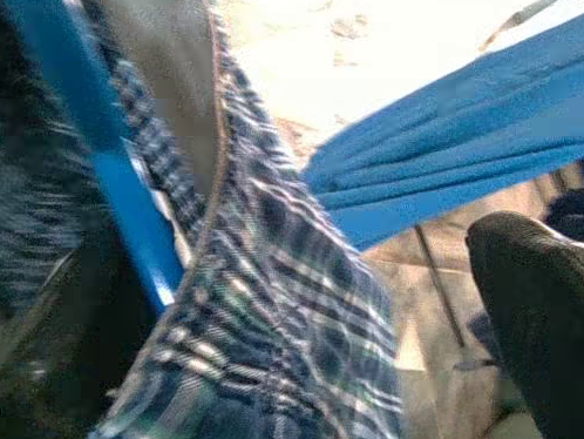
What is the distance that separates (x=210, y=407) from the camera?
0.070m

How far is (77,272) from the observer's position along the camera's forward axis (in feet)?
0.229

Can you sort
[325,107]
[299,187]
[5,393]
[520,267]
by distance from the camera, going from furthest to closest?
[325,107] > [299,187] > [520,267] > [5,393]

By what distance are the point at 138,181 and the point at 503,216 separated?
0.072 metres

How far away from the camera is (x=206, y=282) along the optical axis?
0.073m

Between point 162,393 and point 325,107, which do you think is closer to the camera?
point 162,393

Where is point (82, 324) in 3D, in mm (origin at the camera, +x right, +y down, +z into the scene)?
(-28, 14, 64)

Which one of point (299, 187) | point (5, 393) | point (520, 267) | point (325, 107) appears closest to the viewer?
point (5, 393)

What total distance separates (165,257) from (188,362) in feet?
0.060

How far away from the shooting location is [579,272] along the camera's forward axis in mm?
70

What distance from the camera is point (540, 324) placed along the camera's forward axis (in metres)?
0.078

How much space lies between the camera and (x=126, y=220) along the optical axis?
7.9cm

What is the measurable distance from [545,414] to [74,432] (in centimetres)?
7.2

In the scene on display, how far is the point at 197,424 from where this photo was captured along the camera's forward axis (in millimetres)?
70

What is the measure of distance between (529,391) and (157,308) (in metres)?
0.065

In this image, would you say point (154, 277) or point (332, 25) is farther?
point (332, 25)

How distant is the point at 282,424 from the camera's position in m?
0.083

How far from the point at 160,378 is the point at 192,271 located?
0.052 ft

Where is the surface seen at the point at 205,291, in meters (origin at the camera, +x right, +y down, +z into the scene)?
(-0.013, 0.011, 0.073)

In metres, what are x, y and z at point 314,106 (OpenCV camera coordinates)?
(0.050, -0.248, 1.037)

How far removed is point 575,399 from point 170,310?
61 mm

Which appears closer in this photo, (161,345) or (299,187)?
(161,345)

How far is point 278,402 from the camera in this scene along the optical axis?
82 millimetres
